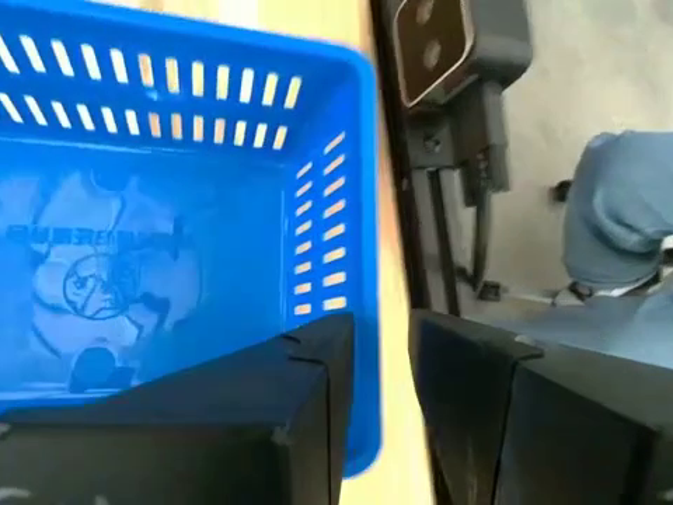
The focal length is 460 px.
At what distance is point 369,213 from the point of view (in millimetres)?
121

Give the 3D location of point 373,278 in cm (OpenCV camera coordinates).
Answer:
(1.0, 0.7, 11.8)

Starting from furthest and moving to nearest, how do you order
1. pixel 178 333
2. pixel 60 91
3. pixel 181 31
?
1. pixel 178 333
2. pixel 60 91
3. pixel 181 31

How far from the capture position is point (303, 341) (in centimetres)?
7.5

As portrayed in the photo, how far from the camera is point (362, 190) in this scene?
12.2 centimetres

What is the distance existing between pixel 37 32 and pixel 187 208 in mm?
69

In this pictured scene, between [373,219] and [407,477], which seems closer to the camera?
[373,219]

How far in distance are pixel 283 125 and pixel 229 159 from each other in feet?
0.092

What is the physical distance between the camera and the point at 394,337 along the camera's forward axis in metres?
0.181

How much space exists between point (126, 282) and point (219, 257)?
3.2 centimetres

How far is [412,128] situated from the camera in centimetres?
18.8

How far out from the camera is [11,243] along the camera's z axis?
0.482 feet

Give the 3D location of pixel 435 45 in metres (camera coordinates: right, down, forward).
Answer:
(0.036, -0.075, 0.164)

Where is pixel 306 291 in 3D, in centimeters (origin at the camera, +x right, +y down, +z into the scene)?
(-1.1, 1.4, 15.9)

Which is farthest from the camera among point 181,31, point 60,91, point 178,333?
point 178,333

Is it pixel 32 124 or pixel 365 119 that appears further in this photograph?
pixel 32 124

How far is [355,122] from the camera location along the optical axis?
12.8 centimetres

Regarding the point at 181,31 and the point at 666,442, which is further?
the point at 181,31

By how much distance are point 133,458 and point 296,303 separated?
13.1 cm

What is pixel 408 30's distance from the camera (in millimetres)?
179

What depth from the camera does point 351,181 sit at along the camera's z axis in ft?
0.420

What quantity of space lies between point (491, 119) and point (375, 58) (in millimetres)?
70
